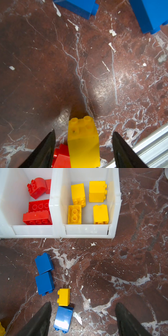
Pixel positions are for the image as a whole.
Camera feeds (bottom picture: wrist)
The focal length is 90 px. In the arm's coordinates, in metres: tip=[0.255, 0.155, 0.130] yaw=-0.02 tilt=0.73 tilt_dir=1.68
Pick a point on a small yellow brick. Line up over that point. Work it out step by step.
Small yellow brick: pixel (63, 297)
Spot straight below the gripper: (87, 291)
Offset right in the picture ≈ -0.049 m
Offset up in the picture ≈ -0.010 m
Picture right, in the arm's axes = (cos(yaw), sin(yaw)) = (cos(-0.02), sin(-0.02)) = (1.000, -0.020)
Picture up, in the arm's axes = (-sin(yaw), cos(yaw)) = (0.020, 1.000)
Move = offset right × picture right + offset up × picture up = -0.049 × (1.000, -0.020) + (-0.010) × (0.020, 1.000) = (-0.049, -0.009) m
Goal = tip + move = (0.255, 0.155) + (-0.049, -0.009) = (0.206, 0.146) m
Distance to move = √((-0.049)² + (-0.009)²) = 0.050 m
Lined up already (within 0.02 m)? 0.050 ≥ 0.02, so no
